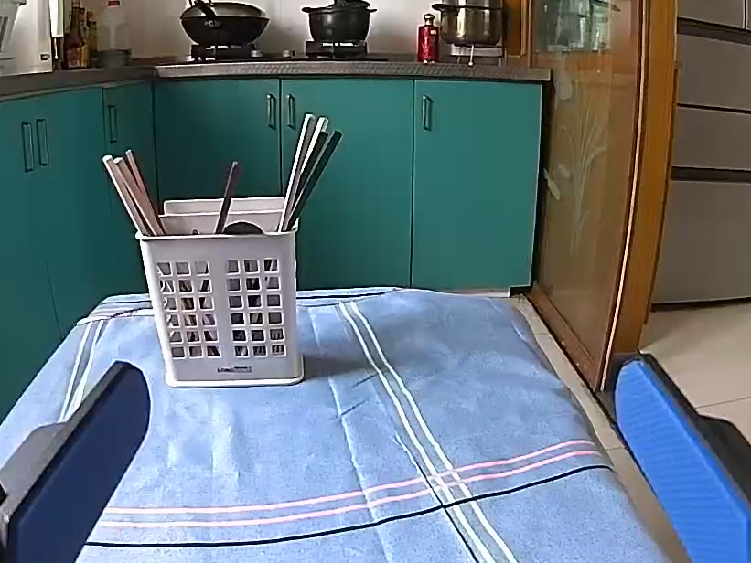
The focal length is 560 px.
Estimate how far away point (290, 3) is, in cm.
211.1
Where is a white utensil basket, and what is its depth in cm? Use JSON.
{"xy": [223, 293], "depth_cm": 48.7}
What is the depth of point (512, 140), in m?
1.80
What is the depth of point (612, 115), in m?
1.32
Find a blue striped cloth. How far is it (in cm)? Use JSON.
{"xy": [422, 512], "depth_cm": 35.8}
